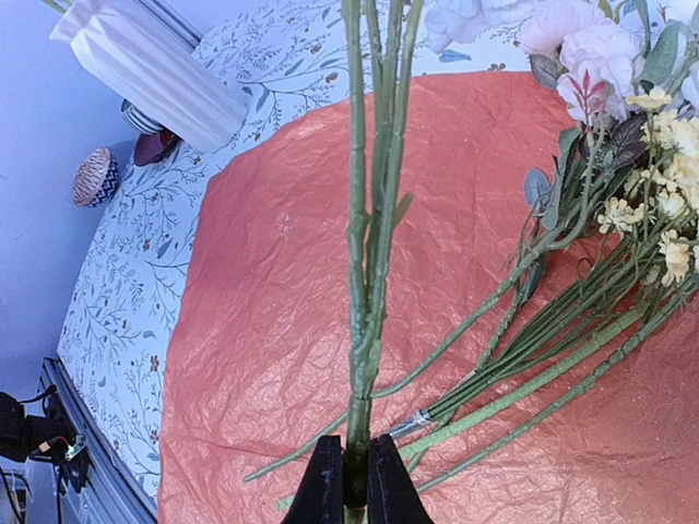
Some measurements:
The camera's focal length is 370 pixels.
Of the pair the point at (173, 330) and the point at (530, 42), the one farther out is the point at (173, 330).
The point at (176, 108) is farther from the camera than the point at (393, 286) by 11.3 cm.
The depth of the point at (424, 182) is 23.9 cm.
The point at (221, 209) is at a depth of 35.2 cm.
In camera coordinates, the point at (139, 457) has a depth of 31.4 cm.
